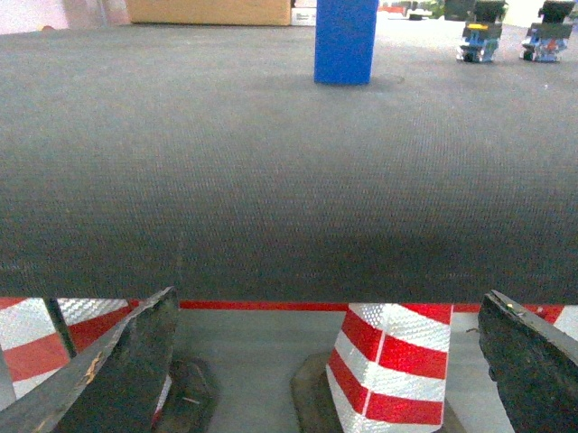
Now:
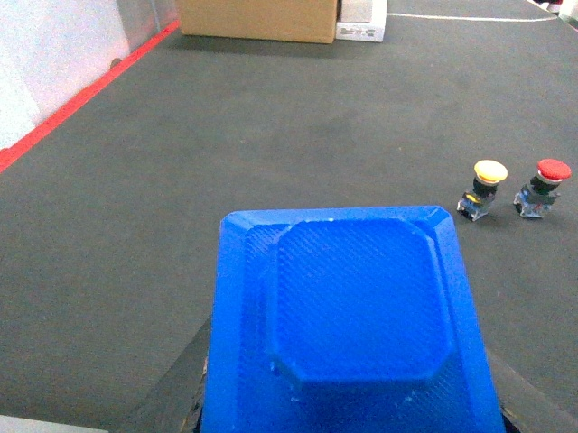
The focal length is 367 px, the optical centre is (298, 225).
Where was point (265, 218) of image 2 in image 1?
moved
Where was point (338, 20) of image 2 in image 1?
[292, 7]
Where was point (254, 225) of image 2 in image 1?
moved
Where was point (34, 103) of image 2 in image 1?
out of view
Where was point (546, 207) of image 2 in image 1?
[562, 43]
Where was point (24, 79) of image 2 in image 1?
out of view
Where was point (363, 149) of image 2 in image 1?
hidden
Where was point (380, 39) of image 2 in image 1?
hidden
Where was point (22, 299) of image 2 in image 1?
out of view
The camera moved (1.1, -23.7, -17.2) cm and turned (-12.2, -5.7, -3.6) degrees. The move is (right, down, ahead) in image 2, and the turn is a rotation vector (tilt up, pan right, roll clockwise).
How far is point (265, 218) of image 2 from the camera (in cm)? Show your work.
Same point in image 1: it moved, so can't triangulate
Depth ~ 7.0 cm
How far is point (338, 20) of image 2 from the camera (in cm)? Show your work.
Same point in image 1: (292, 7)
Lens distortion: small
Corrected for the turn = (292, 7) rotated by (12.2, 5.7, 3.6) degrees = (350, -117)
Shift in y = -117 - 20 = -137 px
Pixels from centre = -117 - 225 = -342 px
Depth = (focal length * move down - pixels from centre * move ahead) / shift = (367 * (-23.7) - (-342) * (-17.2)) / (-137) = (-8697.9 - 5882.4) / (-137) = -14580.3 / (-137) = 106.4 cm
